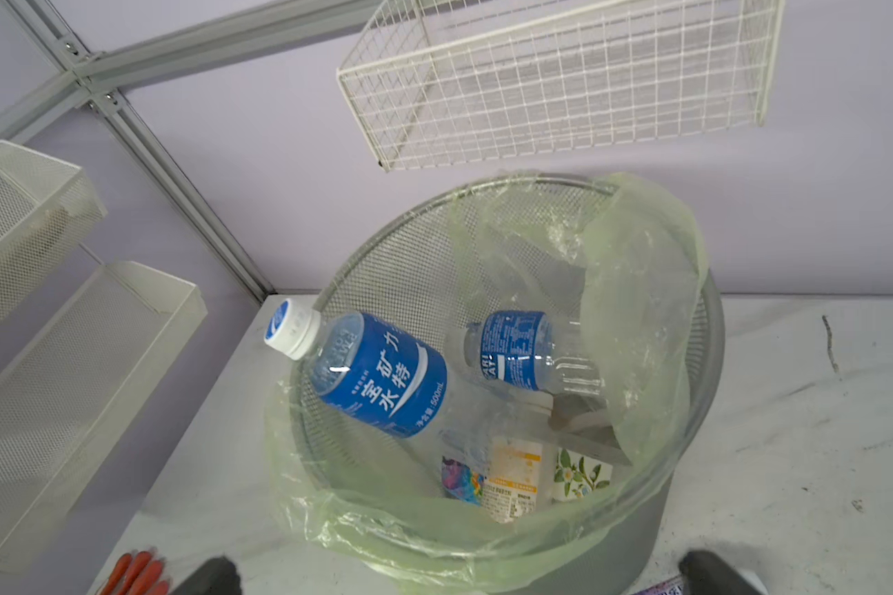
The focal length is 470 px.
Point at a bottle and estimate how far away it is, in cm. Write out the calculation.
Location: (524, 349)
Edge pixels: (526, 388), (542, 313)
Size in the image = sqrt((542 - 526)^2 + (388 - 313)^2) = 77 px
Real size: about 5.9 cm
Depth = focal length * real size / size in the image = 470 * 5.9 / 77 = 36.0 cm
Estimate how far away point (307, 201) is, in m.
0.686
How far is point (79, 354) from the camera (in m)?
0.591
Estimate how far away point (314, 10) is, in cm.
45.3
